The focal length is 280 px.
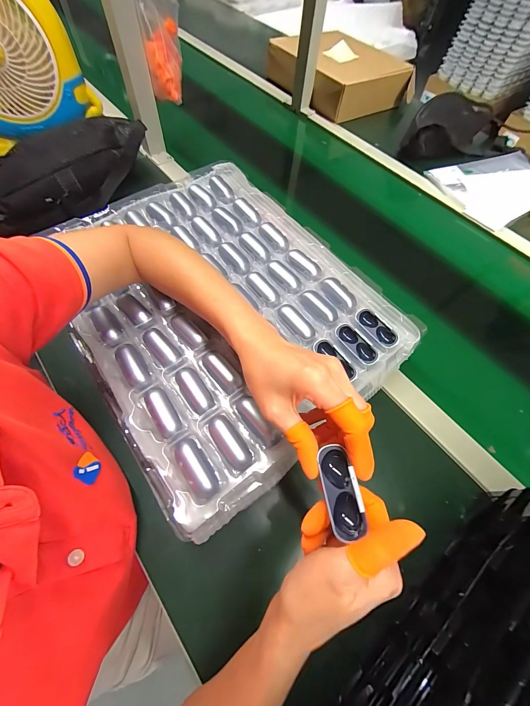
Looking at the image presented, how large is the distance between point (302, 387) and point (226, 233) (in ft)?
1.06

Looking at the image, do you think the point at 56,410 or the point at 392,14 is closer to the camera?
the point at 56,410

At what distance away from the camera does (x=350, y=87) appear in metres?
0.69

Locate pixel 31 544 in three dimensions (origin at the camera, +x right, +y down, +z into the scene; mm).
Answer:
(-153, 125, 183)

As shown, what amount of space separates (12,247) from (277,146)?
81.5 centimetres

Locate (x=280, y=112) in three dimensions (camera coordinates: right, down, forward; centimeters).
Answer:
(4.6, -70.7, 82.8)

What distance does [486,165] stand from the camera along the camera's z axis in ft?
2.32

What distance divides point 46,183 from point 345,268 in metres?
0.53

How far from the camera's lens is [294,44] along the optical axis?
76.9cm

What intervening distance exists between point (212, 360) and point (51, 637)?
9.74 inches

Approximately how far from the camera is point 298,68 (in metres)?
0.79

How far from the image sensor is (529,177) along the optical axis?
0.66 metres

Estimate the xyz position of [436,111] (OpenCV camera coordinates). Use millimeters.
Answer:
(400, -565, 656)

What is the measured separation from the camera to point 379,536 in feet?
0.54

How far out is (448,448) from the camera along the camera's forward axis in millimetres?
359

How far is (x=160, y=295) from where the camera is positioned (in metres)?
0.35

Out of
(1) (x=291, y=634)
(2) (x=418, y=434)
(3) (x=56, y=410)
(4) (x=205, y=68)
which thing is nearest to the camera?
(1) (x=291, y=634)

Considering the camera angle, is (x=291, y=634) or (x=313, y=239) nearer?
(x=291, y=634)

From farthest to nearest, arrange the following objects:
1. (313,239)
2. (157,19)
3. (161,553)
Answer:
(157,19) → (313,239) → (161,553)

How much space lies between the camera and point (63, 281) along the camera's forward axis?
23.9cm

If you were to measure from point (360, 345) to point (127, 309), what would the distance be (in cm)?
29.1

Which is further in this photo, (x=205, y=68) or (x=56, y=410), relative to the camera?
(x=205, y=68)

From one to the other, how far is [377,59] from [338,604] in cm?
112.4
